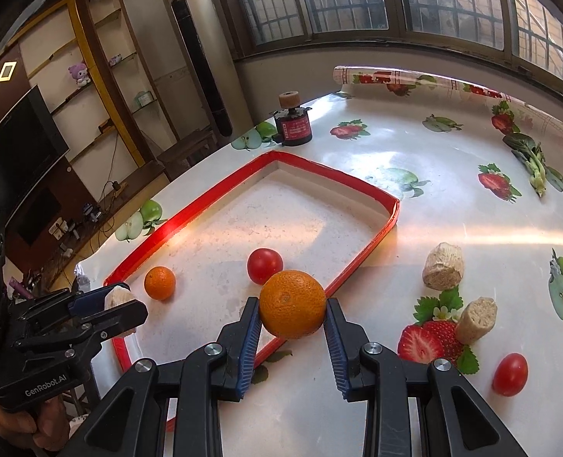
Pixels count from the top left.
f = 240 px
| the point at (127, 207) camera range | 148 cm |
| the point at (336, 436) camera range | 11 cm |
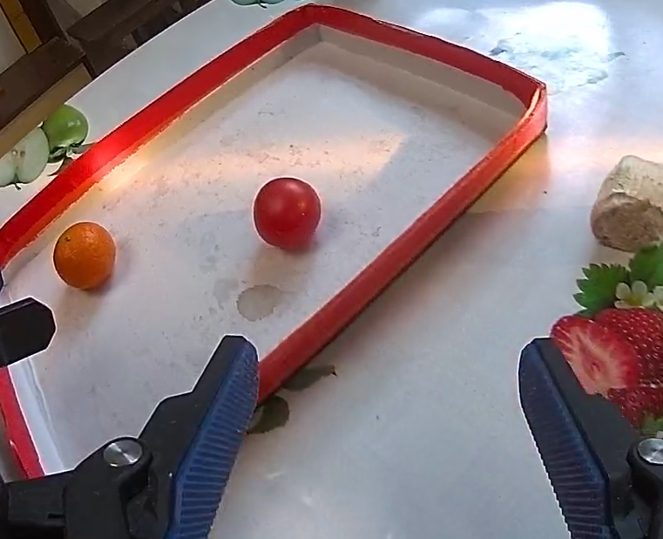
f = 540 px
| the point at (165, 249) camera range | 28 cm |
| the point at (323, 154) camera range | 29 cm |
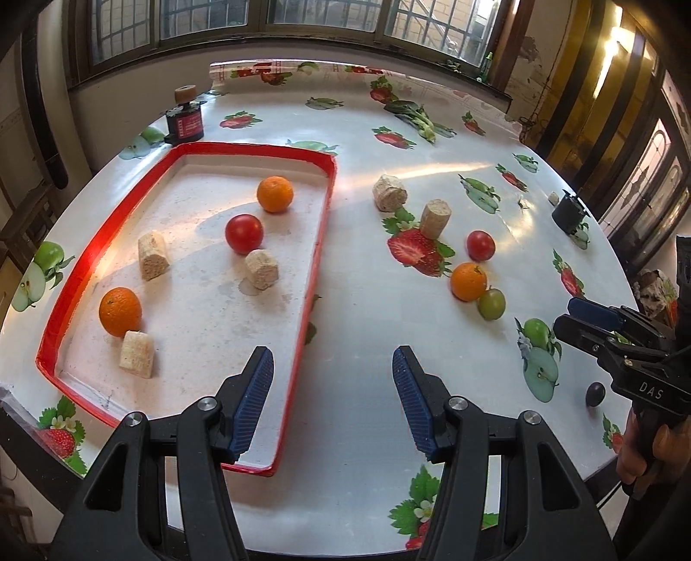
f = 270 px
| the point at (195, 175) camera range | 27 cm |
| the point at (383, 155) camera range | 35 cm |
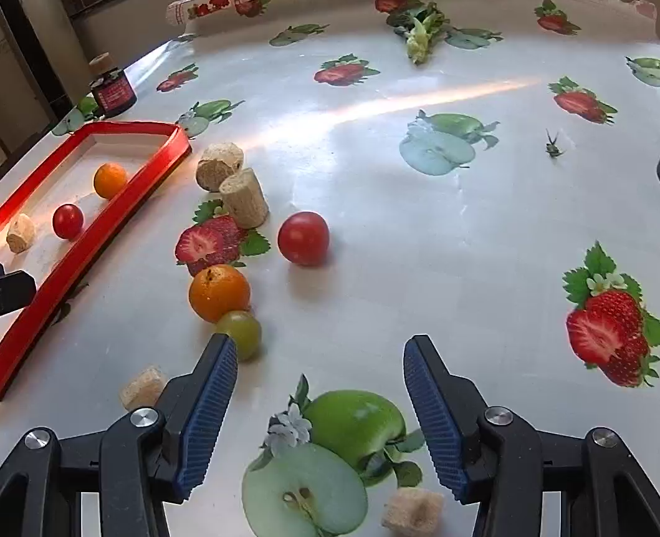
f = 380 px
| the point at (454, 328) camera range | 20 cm |
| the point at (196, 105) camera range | 42 cm |
